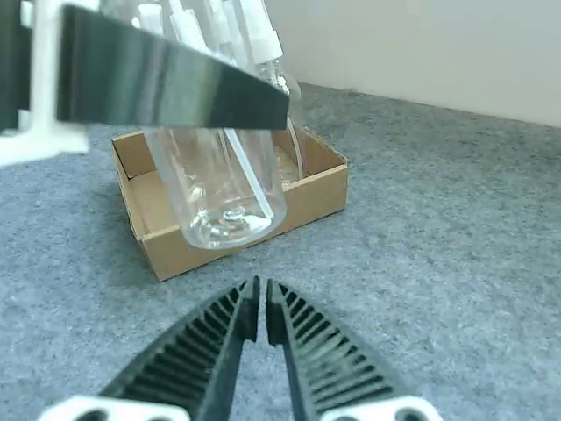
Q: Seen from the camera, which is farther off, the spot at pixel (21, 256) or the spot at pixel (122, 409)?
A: the spot at pixel (21, 256)
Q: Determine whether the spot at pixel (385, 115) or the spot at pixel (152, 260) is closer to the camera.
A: the spot at pixel (152, 260)
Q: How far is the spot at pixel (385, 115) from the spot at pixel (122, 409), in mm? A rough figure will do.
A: about 408mm
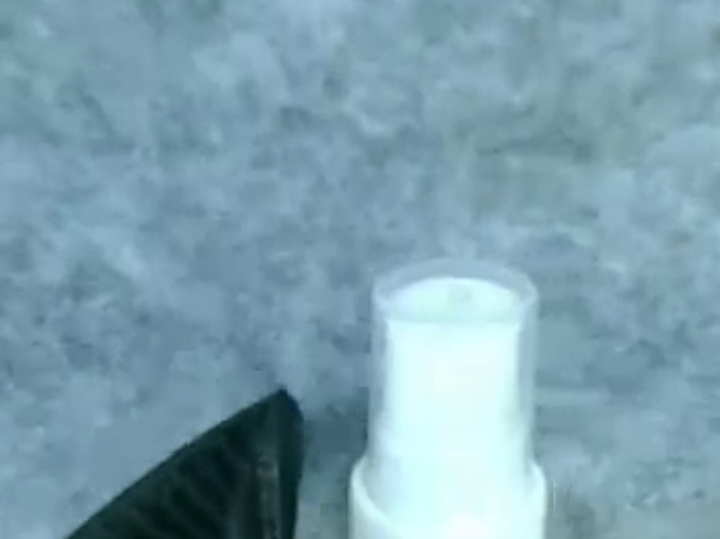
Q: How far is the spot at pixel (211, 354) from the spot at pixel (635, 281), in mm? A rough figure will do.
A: about 48mm
